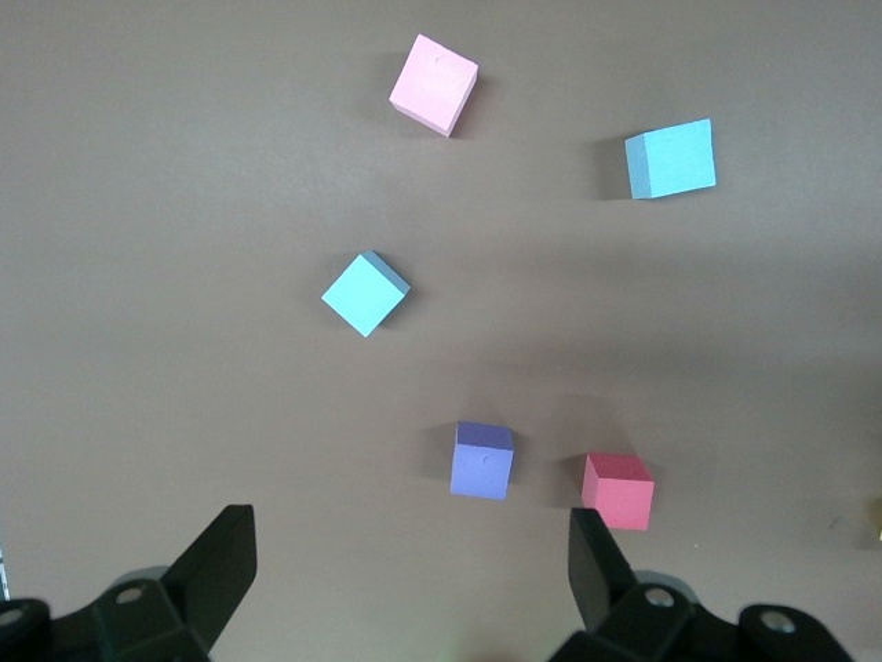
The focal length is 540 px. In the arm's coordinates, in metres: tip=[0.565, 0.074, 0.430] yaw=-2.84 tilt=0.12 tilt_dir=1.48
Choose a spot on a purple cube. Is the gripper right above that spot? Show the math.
Purple cube: pixel (485, 448)
Where the gripper would land: (453, 316)
Gap right in the picture ≈ 0.033 m
Gap up in the picture ≈ -0.135 m
Picture right, in the arm's axes = (cos(yaw), sin(yaw)) = (cos(-2.84), sin(-2.84)) = (-0.955, -0.297)
Picture up, in the arm's axes = (-sin(yaw), cos(yaw)) = (0.297, -0.955)
Move = gap right · picture right + gap up · picture up = 0.033 · (-0.955, -0.297) + (-0.135) · (0.297, -0.955) = (-0.072, 0.119) m
Goal = tip + move = (0.565, 0.074) + (-0.072, 0.119) = (0.493, 0.193) m
Length of the move = √((-0.072)² + 0.119²) = 0.139 m
Lined up (within 0.02 m)? 0.139 ≥ 0.02, so no
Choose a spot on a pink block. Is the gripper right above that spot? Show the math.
Pink block: pixel (436, 82)
Where the gripper would land: (453, 316)
Gap right in the picture ≈ -0.011 m
Gap up in the picture ≈ 0.225 m
Picture right, in the arm's axes = (cos(yaw), sin(yaw)) = (cos(-2.84), sin(-2.84)) = (-0.955, -0.297)
Picture up, in the arm's axes = (-sin(yaw), cos(yaw)) = (0.297, -0.955)
Move = gap right · picture right + gap up · picture up = -0.011 · (-0.955, -0.297) + 0.225 · (0.297, -0.955) = (0.077, -0.212) m
Goal = tip + move = (0.565, 0.074) + (0.077, -0.212) = (0.642, -0.138) m
Length of the move = √(0.077² + (-0.212)²) = 0.226 m
Lined up (within 0.02 m)? 0.226 ≥ 0.02, so no
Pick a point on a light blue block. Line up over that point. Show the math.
Light blue block: pixel (365, 293)
Where the gripper would land: (453, 316)
Gap right in the picture ≈ -0.085 m
Gap up in the picture ≈ 0.034 m
Picture right, in the arm's axes = (cos(yaw), sin(yaw)) = (cos(-2.84), sin(-2.84)) = (-0.955, -0.297)
Picture up, in the arm's axes = (-sin(yaw), cos(yaw)) = (0.297, -0.955)
Move = gap right · picture right + gap up · picture up = -0.085 · (-0.955, -0.297) + 0.034 · (0.297, -0.955) = (0.091, -0.007) m
Goal = tip + move = (0.565, 0.074) + (0.091, -0.007) = (0.656, 0.067) m
Length of the move = √(0.091² + (-0.007)²) = 0.091 m
Lined up before moving (within 0.02 m)? 0.091 ≥ 0.02, so no
